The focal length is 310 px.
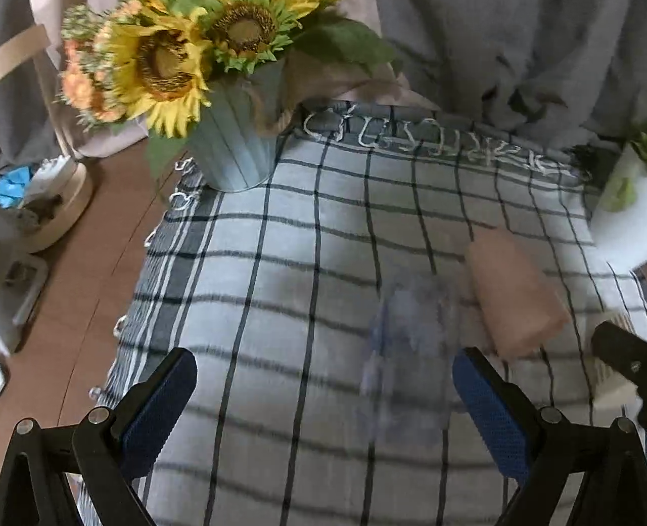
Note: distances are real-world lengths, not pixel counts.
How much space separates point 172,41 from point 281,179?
0.237 metres

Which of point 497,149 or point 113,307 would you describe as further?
point 497,149

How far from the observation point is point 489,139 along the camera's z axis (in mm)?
387

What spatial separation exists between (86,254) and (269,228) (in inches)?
10.00

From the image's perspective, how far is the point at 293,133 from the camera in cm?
41.9

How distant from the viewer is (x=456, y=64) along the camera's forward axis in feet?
1.047

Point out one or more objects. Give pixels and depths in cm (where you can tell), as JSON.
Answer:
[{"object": "brown table", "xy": [91, 243], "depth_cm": 33.1}, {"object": "clear bluish glass", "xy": [409, 354]}]

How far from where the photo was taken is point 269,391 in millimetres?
233

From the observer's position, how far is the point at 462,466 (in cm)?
19.3

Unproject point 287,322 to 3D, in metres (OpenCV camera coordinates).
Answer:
(-0.031, 0.053, 0.268)

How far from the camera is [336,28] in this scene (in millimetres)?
260

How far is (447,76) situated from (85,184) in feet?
1.831

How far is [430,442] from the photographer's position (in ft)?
0.682

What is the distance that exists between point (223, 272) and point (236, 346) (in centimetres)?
8.1

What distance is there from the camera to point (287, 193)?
362 mm

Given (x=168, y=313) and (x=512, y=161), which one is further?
(x=512, y=161)

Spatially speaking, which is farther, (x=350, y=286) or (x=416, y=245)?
(x=416, y=245)

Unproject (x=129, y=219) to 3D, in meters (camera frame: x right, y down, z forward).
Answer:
(-0.257, -0.058, 0.351)
